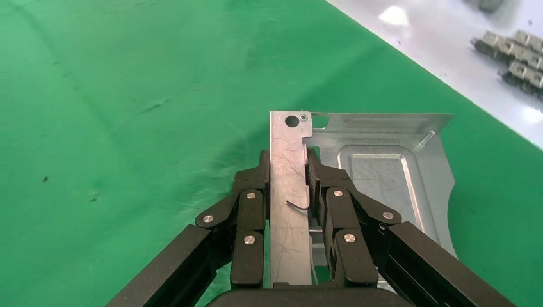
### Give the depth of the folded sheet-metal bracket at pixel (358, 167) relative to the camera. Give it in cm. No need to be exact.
18 cm

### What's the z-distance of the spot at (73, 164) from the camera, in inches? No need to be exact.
8 in

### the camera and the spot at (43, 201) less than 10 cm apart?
no

